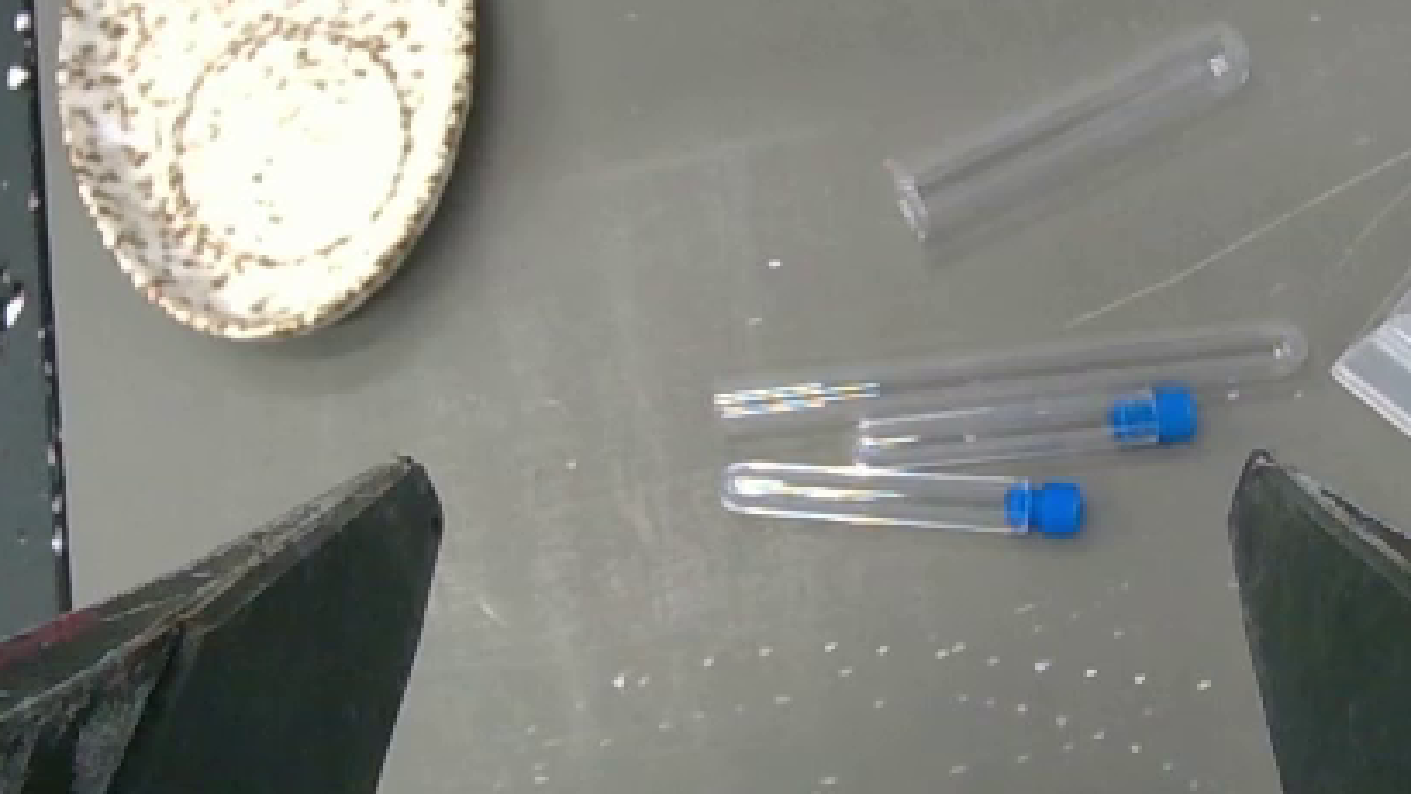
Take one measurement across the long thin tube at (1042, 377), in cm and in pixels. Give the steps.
True size ≈ 15.1 cm
Opposite edges: (715, 407), (1306, 353)
Size in pixels = sqrt((1306 - 715)^2 + (407 - 353)^2) = 593 px
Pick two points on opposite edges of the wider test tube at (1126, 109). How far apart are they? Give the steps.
True size ≈ 10.3 cm
Opposite edges: (900, 208), (1248, 57)
Size in pixels = sqrt((1248 - 900)^2 + (208 - 57)^2) = 379 px
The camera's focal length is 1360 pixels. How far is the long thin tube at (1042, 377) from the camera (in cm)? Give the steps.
Depth = focal length * true size / size in pixels = 1360 * 15.1 / 593 = 34.6 cm
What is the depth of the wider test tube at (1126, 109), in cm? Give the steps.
Depth = focal length * true size / size in pixels = 1360 * 10.3 / 379 = 37.0 cm
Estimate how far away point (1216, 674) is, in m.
0.325
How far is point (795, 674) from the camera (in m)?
0.328
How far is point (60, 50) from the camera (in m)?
0.361
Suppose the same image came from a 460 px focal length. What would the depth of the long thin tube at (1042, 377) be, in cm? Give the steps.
Depth = focal length * true size / size in pixels = 460 * 15.1 / 593 = 11.7 cm
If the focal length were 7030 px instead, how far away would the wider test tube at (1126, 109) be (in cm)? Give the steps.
Depth = focal length * true size / size in pixels = 7030 * 10.3 / 379 = 191.1 cm
